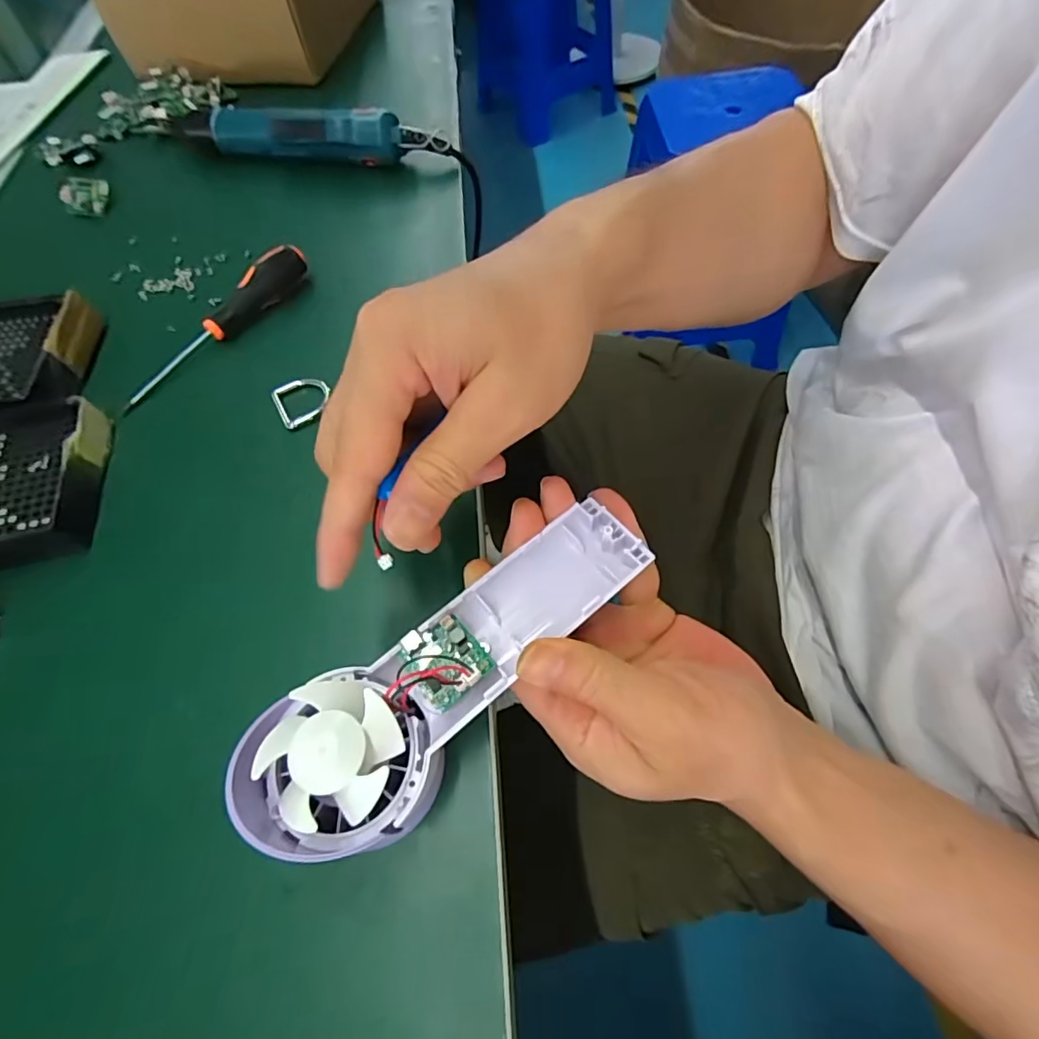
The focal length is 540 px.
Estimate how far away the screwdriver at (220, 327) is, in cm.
33.9
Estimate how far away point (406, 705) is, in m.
0.196
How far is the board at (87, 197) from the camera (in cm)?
42.4
